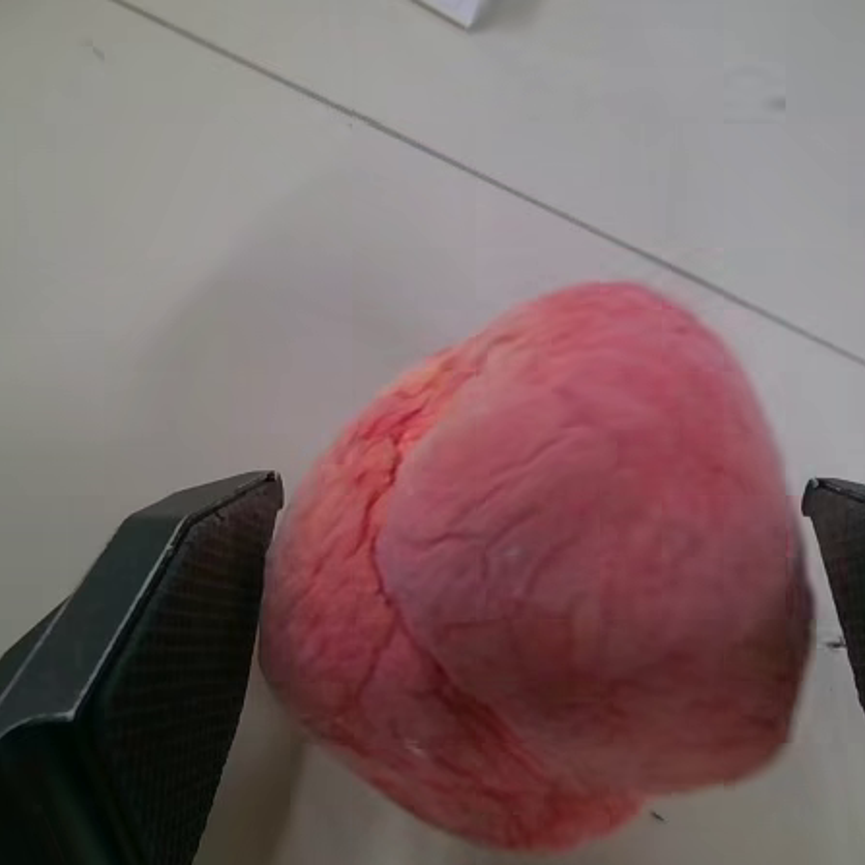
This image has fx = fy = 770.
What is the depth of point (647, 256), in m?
0.201
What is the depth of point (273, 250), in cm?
14.8
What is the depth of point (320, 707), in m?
0.076
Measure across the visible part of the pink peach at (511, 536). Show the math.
Physical span ≈ 6.1 cm
Opposite edges: (438, 355), (626, 820)
Apparent span = √((626 − 438)² + (820 − 355)²) = 502 px
